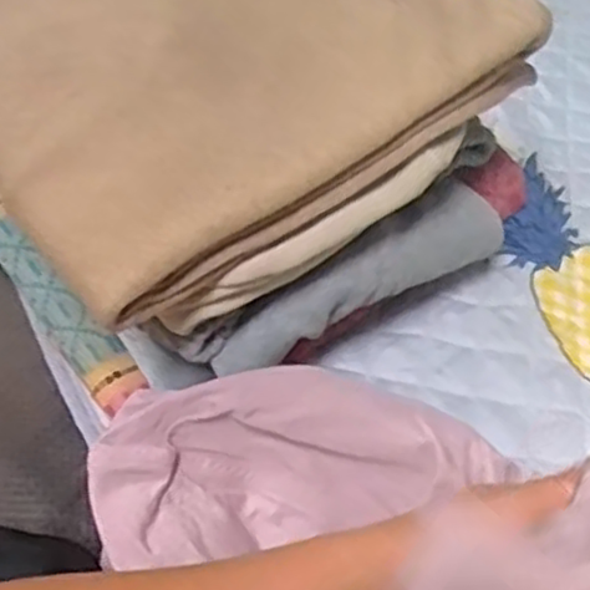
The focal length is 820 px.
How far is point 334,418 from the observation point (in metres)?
0.464

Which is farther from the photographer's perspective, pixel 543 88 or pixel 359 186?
pixel 543 88

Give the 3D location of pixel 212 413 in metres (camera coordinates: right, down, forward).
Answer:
(-0.046, 0.066, 0.469)

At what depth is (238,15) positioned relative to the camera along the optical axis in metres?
0.468

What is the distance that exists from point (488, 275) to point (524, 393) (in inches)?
4.18

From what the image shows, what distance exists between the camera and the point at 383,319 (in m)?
0.592

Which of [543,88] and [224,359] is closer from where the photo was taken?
[224,359]

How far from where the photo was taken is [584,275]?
61.2 centimetres

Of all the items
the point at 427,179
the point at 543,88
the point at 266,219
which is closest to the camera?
the point at 266,219

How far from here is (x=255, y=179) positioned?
0.427 metres

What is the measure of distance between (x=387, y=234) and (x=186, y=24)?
17.4 cm

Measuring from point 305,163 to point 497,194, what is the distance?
0.249 metres

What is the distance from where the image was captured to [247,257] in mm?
439

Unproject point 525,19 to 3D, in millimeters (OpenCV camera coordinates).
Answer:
(134, -160, 463)

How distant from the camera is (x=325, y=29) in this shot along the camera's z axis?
1.539 ft

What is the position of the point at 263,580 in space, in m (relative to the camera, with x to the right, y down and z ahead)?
(-0.013, 0.121, 0.359)

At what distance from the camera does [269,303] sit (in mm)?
495

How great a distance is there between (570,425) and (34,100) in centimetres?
38.4

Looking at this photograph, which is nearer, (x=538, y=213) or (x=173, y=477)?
(x=173, y=477)

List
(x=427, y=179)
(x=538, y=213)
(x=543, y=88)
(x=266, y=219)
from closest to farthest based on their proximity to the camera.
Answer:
(x=266, y=219), (x=427, y=179), (x=538, y=213), (x=543, y=88)

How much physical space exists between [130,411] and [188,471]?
0.154 ft

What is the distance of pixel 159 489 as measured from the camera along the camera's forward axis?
457mm

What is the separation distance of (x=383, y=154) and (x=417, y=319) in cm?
17.1
